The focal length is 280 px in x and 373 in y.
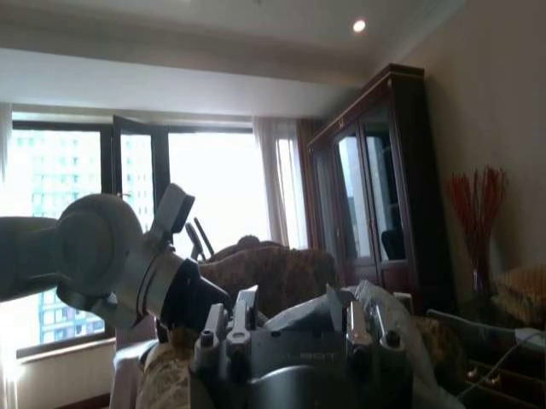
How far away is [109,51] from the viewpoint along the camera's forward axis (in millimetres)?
2218

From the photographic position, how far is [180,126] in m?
3.68

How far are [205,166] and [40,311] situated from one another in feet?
6.95

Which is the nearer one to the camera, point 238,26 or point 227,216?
point 238,26

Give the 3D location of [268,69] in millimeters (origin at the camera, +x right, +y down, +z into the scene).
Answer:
(-83, -1063, 2787)

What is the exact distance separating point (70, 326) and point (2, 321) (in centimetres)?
52.1

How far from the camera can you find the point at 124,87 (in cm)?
256.6

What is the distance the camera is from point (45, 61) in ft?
6.92

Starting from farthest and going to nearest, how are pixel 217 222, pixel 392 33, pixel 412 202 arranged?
pixel 217 222 > pixel 392 33 > pixel 412 202

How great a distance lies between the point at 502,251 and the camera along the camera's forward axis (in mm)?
2039

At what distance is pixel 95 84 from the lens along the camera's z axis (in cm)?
246.7

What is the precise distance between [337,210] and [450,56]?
5.241 ft

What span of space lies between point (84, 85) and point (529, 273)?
3.45 m

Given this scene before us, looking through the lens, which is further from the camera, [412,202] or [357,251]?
[357,251]

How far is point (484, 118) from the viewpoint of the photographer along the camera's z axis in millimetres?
2133

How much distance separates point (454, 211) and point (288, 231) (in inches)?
79.60

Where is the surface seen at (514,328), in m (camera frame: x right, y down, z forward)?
(1.256, 0.470, 1.459)

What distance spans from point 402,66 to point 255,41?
1373 millimetres

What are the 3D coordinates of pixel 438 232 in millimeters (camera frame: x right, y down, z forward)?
(1419, 145, 2414)

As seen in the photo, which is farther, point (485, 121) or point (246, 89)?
point (246, 89)

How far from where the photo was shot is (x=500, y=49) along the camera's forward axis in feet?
6.60

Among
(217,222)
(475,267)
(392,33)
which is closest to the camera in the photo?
(475,267)

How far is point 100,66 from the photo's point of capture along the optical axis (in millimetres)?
2250
